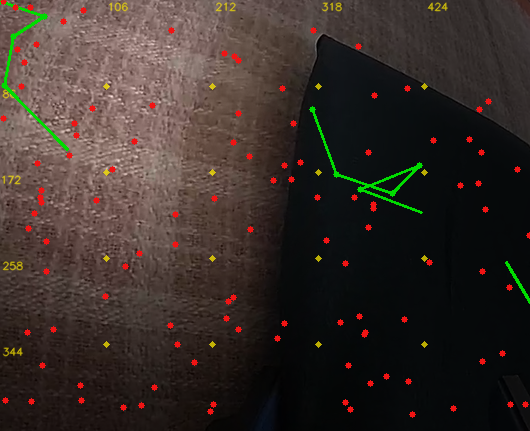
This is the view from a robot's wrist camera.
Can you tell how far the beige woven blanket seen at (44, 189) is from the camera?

11 centimetres

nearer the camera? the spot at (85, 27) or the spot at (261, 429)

the spot at (261, 429)

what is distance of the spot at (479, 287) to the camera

15 centimetres

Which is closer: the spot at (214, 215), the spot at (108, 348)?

the spot at (108, 348)

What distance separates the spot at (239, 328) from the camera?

12 centimetres

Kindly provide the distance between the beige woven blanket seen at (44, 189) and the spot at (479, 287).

14 centimetres

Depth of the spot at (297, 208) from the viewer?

14 centimetres

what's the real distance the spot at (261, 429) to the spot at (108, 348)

4 centimetres

